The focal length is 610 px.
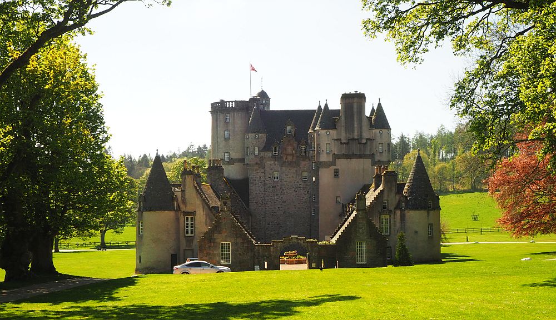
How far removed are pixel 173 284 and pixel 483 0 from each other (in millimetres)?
20904

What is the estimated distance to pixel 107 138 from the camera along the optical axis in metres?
43.1

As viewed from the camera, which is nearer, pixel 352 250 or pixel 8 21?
pixel 8 21

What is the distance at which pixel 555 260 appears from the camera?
38.3 m

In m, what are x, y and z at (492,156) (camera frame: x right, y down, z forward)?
(9.92, -0.14, 28.39)

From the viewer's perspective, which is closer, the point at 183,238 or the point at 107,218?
the point at 107,218

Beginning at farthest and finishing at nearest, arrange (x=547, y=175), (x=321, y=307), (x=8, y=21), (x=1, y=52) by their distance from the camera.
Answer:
(x=547, y=175) → (x=1, y=52) → (x=8, y=21) → (x=321, y=307)

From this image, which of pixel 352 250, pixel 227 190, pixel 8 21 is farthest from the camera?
pixel 227 190

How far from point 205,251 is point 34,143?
767 inches

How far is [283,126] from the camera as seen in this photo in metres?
76.1

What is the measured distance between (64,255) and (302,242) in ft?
125

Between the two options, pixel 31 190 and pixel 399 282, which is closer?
pixel 399 282

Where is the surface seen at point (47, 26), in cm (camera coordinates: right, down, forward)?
(-1061, -613, 2825)

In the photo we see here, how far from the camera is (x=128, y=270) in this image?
57562 mm

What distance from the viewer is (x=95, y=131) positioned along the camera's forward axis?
4253 cm

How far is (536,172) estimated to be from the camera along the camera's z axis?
1838 inches

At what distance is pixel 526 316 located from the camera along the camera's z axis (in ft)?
61.4

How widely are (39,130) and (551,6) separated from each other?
28.9 metres

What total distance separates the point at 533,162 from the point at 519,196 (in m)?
3.56

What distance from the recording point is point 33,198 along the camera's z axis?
36.9 meters

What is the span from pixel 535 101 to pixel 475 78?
4862mm

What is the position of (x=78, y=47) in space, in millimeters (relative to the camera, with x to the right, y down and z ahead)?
(-13276, -7499, 40875)

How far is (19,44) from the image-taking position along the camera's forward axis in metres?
34.4
